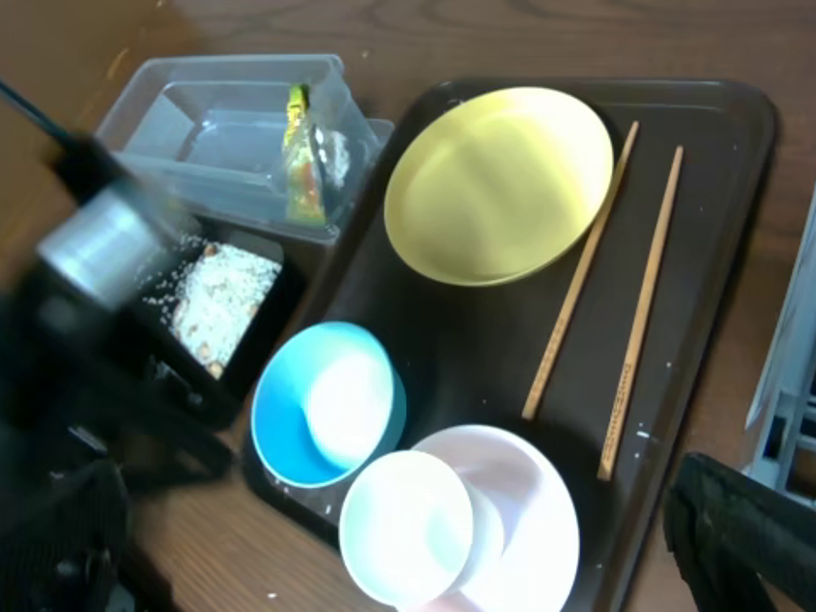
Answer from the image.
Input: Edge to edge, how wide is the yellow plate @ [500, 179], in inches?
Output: Around 7.2 inches
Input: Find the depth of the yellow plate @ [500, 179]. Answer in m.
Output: Around 0.447 metres
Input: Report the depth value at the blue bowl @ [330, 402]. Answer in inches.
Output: Around 17.1 inches
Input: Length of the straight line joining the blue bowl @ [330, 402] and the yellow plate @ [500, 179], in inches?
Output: Around 8.8 inches
